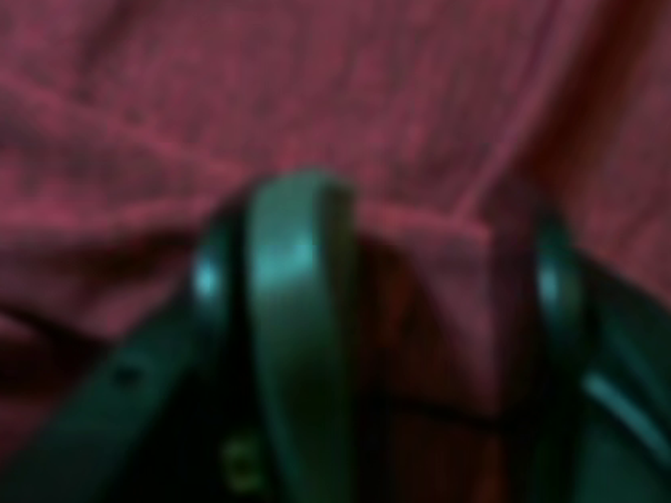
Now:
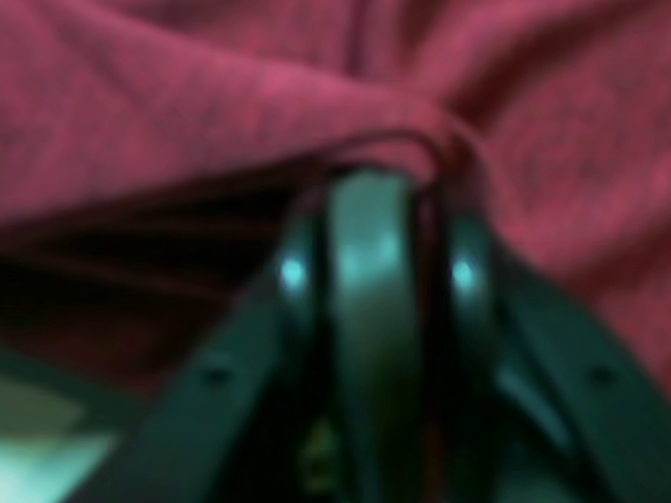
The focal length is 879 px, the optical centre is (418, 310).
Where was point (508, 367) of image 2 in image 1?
on the gripper
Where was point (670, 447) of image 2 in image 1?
on the gripper
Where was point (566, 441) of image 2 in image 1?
on the gripper
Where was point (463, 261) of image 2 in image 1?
on the gripper
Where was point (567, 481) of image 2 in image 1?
on the gripper
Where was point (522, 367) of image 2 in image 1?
on the gripper
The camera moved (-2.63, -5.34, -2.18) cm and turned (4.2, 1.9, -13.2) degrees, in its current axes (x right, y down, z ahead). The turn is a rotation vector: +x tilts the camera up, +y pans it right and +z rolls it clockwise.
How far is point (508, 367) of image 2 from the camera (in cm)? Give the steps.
Same point in image 1: it moves with the camera, so can't triangulate
Depth ≈ 9.0 cm
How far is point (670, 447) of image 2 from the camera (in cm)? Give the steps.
Same point in image 1: it moves with the camera, so can't triangulate
Depth ≈ 7.4 cm
